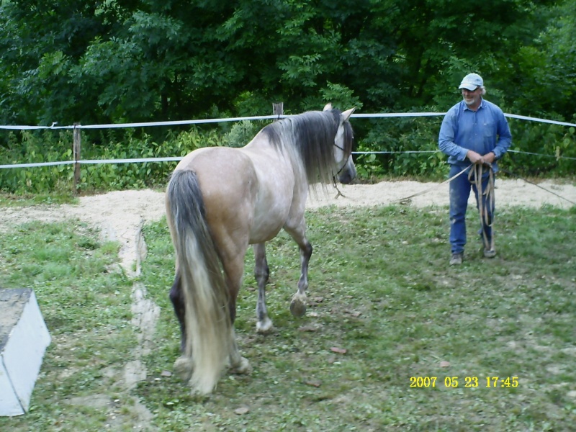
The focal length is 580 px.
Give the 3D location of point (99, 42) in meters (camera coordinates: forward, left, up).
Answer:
(10.61, 3.47, 3.19)

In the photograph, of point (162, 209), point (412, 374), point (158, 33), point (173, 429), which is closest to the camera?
point (173, 429)

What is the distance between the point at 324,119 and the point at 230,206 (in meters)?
1.55

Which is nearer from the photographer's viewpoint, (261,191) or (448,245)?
(261,191)

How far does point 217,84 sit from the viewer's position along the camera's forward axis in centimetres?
1053

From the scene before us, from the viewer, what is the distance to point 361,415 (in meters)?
3.16

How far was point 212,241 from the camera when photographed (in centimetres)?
331

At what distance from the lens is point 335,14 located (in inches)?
419

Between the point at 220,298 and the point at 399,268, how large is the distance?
2.68 metres

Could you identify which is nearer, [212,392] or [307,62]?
[212,392]

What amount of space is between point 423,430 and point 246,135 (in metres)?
6.76

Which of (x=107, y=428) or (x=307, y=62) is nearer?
(x=107, y=428)

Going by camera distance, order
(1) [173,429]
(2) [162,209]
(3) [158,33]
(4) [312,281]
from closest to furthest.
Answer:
(1) [173,429] → (4) [312,281] → (2) [162,209] → (3) [158,33]

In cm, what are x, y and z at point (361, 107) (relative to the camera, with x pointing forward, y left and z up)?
(1039, -132, 196)

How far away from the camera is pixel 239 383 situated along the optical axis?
3541 mm

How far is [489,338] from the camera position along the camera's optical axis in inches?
160

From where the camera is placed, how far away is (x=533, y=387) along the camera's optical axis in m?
3.36

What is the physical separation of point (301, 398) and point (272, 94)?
8.40m

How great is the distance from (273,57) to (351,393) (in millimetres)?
8674

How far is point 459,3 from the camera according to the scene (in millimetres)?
10164

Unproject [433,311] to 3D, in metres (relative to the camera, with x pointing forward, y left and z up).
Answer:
(4.56, -1.16, -0.76)

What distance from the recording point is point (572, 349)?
3807mm

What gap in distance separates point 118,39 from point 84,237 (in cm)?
547
